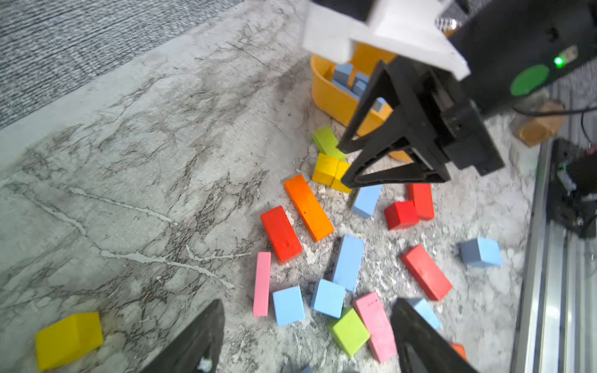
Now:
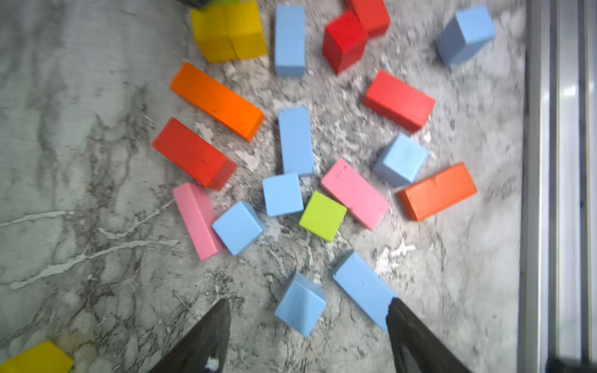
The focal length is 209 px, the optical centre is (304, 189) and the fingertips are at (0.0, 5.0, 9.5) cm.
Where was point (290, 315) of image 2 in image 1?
out of view
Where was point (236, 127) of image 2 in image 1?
[313, 229]
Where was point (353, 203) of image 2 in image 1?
[373, 332]
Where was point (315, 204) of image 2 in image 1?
[349, 318]
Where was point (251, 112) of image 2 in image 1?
[327, 226]
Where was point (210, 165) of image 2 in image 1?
[290, 249]
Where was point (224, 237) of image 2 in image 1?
[277, 308]
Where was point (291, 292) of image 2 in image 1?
out of view
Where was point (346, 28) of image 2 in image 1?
[406, 208]
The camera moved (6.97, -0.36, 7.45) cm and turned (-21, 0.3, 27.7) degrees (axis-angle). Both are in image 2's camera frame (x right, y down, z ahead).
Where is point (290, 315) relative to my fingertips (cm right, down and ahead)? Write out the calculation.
In image 1: out of view, so can't triangulate
Depth ≈ 15.8 cm
Right of the camera ≈ -1.1 cm
Down from the camera ≈ 8.9 cm
Offset = (right, down, depth) − fingertips = (-1.1, 8.9, 15.8) − (0.0, 5.0, 9.5) = (-1.1, 3.9, 6.3) cm
Between the fingers? no
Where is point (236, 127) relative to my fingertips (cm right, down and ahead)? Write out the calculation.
In image 1: (313, 229)
Lens distortion: small
With the camera's turn undone = (313, 229) rotated by (21, -0.3, -27.7) degrees = (311, 146)
Shift in x = 311 − 236 = 75 px
Pixels from centre = 311 − 304 = 7 px
Depth = (focal length × move right − pixels from centre × move ahead) ÷ shift = (209 × 6.97 − 7 × 7.45) ÷ 75 = (1456.73 − 52.15) ÷ 75 = 1404.58 ÷ 75 = 18.7 cm
Right of the camera ≈ -6.2 cm
Down from the camera ≈ -5.2 cm
Offset = (right, down, depth) − fingertips = (-6.2, -5.2, 18.7) − (0.0, 5.0, 9.5) = (-6.2, -10.2, 9.2) cm
Between the fingers? no
